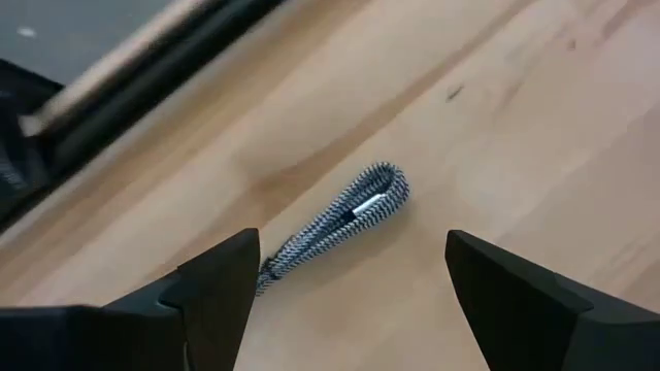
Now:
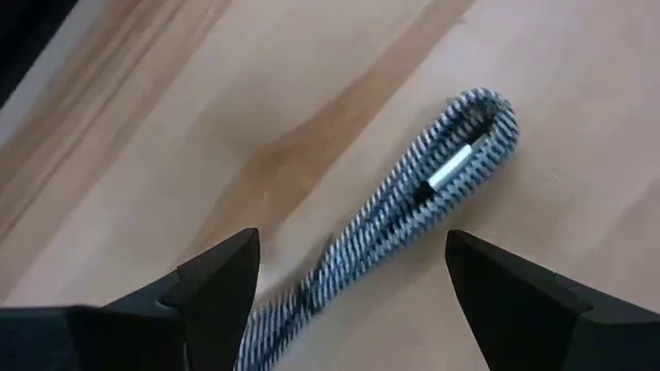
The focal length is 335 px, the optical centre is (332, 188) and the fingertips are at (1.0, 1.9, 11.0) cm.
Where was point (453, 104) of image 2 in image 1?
[369, 168]
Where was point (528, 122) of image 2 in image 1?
[424, 185]
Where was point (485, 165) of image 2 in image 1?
[385, 205]
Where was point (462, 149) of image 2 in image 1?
[375, 195]
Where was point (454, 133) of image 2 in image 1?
[371, 184]
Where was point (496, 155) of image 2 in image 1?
[392, 200]
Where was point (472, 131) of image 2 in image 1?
[382, 185]
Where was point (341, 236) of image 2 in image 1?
[297, 236]
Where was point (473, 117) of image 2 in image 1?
[383, 177]
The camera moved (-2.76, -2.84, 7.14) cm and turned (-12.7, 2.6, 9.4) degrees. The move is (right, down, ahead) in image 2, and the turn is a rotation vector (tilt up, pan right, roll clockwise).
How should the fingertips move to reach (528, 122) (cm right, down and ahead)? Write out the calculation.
In image 1: (424, 185)
Lens distortion: small
Without the rotation = (424, 185) rotated by (12.7, -2.6, -9.4) degrees = (403, 96)
Shift in x = 403 − 528 = -125 px
Pixels from centre = 403 − 332 = 71 px
Depth = (focal length × move right − pixels from centre × move ahead) ÷ shift = (335 × (-2.76) − 71 × 7.14) ÷ (-125) = (-924.6 − 506.94) ÷ (-125) = -1431.54 ÷ (-125) = 11.5 cm
Right of the camera = (x − centre x) × depth ÷ focal length = (528 − 332) × 11.5 ÷ 335 = 6.7 cm
Down from the camera = (y − centre y) × depth ÷ focal length = (122 − 188) × 11.5 ÷ 335 = -2.3 cm
From the fingertips = (right, down, depth) − fingertips = (6.7, -2.3, 11.5) − (1.0, 1.9, 11.0) = (5.7, -4.2, 0.5) cm
Between the fingers? no
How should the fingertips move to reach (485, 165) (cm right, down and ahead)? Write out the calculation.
In image 1: (385, 205)
Lens distortion: small
Without the rotation = (385, 205) rotated by (12.7, -2.6, -9.4) degrees = (366, 123)
Shift in x = 366 − 485 = -119 px
Pixels from centre = 366 − 332 = 34 px
Depth = (focal length × move right − pixels from centre × move ahead) ÷ shift = (335 × (-2.76) − 34 × 7.14) ÷ (-119) = (-924.6 − 242.76) ÷ (-119) = -1167.36 ÷ (-119) = 9.8 cm
Right of the camera = (x − centre x) × depth ÷ focal length = (485 − 332) × 9.8 ÷ 335 = 4.5 cm
Down from the camera = (y − centre y) × depth ÷ focal length = (165 − 188) × 9.8 ÷ 335 = -0.7 cm
From the fingertips = (right, down, depth) − fingertips = (4.5, -0.7, 9.8) − (1.0, 1.9, 11.0) = (3.5, -2.6, -1.2) cm
Between the fingers? no
